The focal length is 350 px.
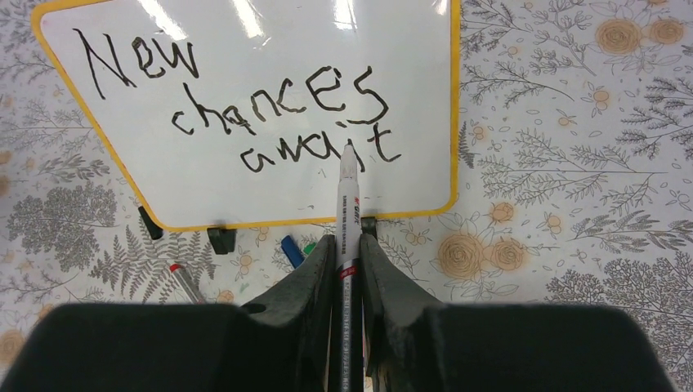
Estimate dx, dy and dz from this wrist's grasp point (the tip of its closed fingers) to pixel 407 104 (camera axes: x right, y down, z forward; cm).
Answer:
(4.3, -8.9, 11.1)

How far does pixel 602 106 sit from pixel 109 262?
1.769 ft

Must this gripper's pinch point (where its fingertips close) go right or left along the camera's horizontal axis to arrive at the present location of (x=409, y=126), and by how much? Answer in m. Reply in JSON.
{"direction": "right", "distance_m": 0.046}

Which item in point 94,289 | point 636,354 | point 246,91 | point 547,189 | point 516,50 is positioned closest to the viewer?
point 636,354

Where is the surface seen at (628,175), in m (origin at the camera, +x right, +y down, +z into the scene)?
(0.250, -0.022, 0.314)

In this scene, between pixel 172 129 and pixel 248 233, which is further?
pixel 248 233

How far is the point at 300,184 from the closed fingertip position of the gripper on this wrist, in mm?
174

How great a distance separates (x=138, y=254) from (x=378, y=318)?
0.402 m

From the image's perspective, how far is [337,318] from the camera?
11.2cm

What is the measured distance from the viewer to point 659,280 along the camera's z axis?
293mm

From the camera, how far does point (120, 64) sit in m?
0.263

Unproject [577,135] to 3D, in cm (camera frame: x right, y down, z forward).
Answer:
(21.4, -6.1, 33.0)

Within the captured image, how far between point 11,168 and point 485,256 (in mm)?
584

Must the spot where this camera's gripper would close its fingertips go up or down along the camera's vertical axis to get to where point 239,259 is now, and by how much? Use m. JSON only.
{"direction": "down", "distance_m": 0.043}

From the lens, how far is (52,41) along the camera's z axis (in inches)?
10.11

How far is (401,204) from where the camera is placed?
31.6 cm

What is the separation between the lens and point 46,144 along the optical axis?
450 millimetres

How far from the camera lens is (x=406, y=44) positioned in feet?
0.774

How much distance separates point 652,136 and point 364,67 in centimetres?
27.5

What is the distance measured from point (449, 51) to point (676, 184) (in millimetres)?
245

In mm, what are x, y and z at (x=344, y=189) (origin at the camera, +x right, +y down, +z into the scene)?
(-2, -4, 157)

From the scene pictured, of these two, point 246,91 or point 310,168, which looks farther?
point 310,168

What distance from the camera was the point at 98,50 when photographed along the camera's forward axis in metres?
0.258

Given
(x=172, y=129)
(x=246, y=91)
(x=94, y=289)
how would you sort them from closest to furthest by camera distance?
(x=246, y=91), (x=172, y=129), (x=94, y=289)

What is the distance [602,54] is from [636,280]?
215 millimetres

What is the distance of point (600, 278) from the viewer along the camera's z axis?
0.988ft

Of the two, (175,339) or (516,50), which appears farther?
(516,50)
